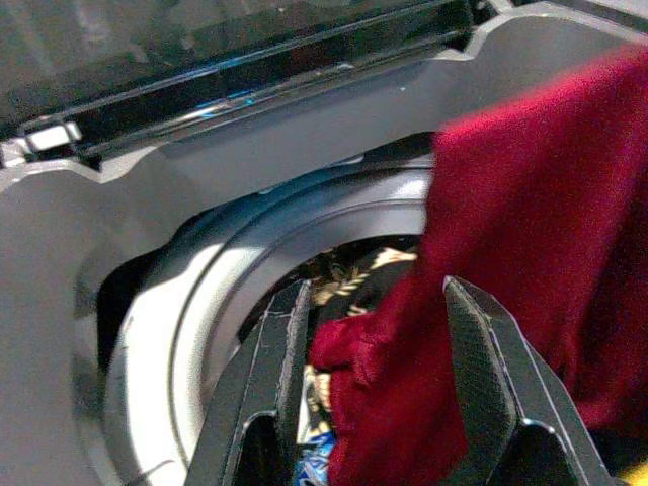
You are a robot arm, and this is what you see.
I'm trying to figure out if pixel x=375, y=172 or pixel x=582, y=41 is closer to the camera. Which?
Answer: pixel x=582, y=41
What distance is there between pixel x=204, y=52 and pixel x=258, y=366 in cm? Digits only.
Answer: 27.2
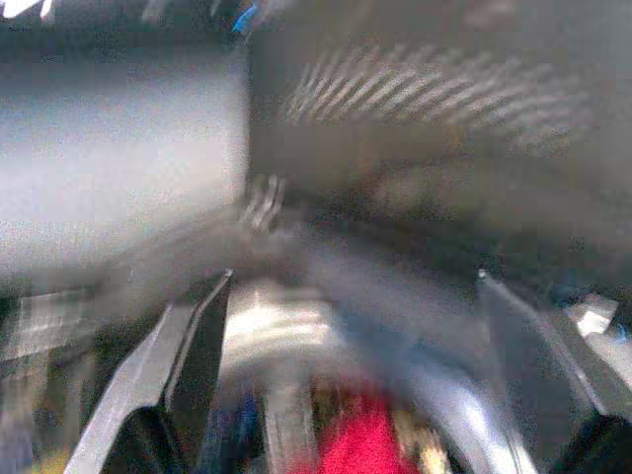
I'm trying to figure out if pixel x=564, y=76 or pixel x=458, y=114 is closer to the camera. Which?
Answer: pixel x=564, y=76
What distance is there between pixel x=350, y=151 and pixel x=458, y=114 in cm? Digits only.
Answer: 12.0
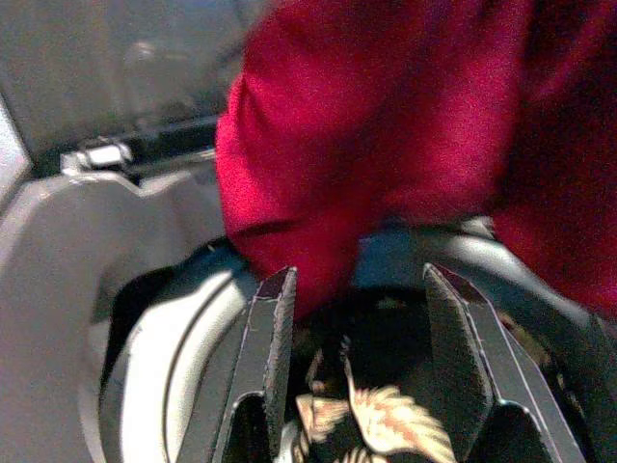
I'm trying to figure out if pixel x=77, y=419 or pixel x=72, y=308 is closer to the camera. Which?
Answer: pixel x=77, y=419
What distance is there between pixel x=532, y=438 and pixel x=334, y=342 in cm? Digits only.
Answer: 41.8
